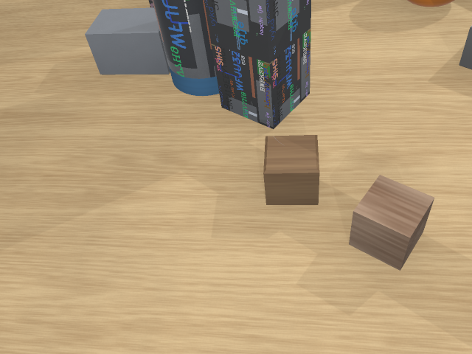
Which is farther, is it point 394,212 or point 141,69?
point 141,69

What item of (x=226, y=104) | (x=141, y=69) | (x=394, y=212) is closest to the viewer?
(x=394, y=212)

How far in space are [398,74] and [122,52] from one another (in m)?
0.202

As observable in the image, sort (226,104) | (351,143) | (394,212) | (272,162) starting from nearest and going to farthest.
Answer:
(394,212) → (272,162) → (351,143) → (226,104)

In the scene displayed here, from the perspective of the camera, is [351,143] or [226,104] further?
[226,104]

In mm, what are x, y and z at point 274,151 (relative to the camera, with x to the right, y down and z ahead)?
(20, -13, 239)

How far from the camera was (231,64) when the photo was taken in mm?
278

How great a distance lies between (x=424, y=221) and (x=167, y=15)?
0.194 m

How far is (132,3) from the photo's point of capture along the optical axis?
440 millimetres

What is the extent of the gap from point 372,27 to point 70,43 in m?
0.258

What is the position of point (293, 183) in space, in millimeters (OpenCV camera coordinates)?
(30, 3, 235)

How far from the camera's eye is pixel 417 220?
0.202 m

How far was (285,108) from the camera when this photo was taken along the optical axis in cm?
29.4

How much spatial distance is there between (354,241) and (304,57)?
4.95 inches

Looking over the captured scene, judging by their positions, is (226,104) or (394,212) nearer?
(394,212)

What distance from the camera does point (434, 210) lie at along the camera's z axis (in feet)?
0.779

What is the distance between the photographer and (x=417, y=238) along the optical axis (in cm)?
21.8

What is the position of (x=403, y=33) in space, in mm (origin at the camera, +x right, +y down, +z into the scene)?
(130, -112, 354)

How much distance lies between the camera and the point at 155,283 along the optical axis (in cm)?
22.5

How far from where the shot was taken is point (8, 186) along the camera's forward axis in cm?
28.4

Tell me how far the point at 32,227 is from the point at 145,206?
6.6 centimetres

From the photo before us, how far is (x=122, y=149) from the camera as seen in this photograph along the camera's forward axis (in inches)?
11.67

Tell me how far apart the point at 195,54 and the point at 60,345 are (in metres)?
0.192
